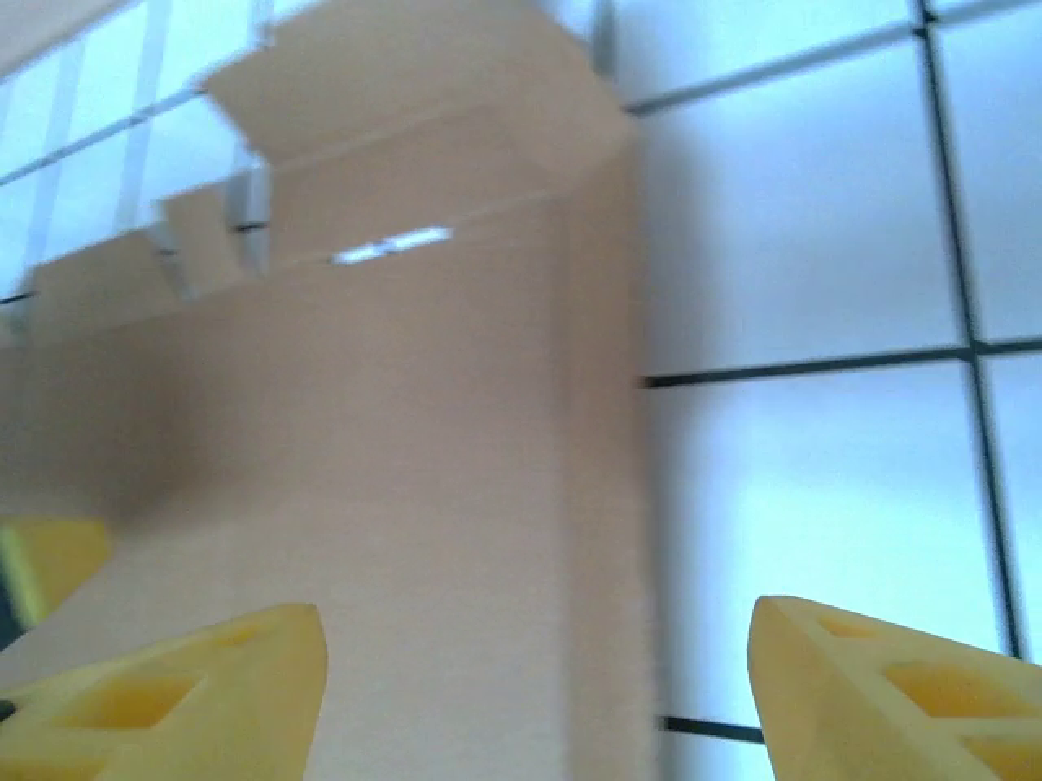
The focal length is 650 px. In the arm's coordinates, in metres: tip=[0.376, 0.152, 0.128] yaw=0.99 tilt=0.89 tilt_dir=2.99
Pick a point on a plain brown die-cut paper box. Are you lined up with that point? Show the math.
Plain brown die-cut paper box: pixel (375, 472)
Spot straight below the gripper: (706, 619)
Gap right in the image ≈ -0.121 m
Gap up in the image ≈ 0.055 m
Image right, in the arm's axes = (cos(yaw), sin(yaw)) = (cos(0.99), sin(0.99)) = (0.549, 0.836)
Image up, in the arm's axes = (-sin(yaw), cos(yaw)) = (-0.836, 0.549)
Move = gap right * image right + gap up * image up = -0.121 * (0.549, 0.836) + 0.055 * (-0.836, 0.549) = (-0.112, -0.071) m
New position = tip + move = (0.376, 0.152) + (-0.112, -0.071) = (0.264, 0.081) m
Length of the move = sqrt((-0.112)^2 + (-0.071)^2) = 0.133 m
Lined up (within 0.02 m)? 0.133 >= 0.02, so no
